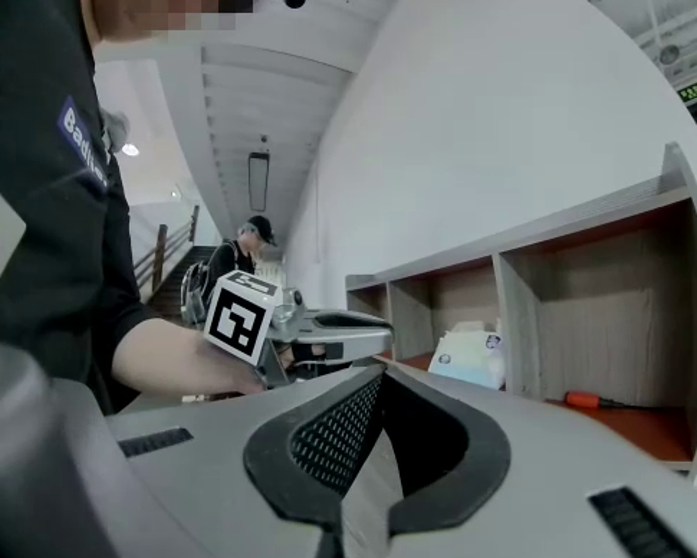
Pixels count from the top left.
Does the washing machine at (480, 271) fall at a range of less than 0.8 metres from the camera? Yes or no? I'd need a view that shows the washing machine, and this one doesn't.
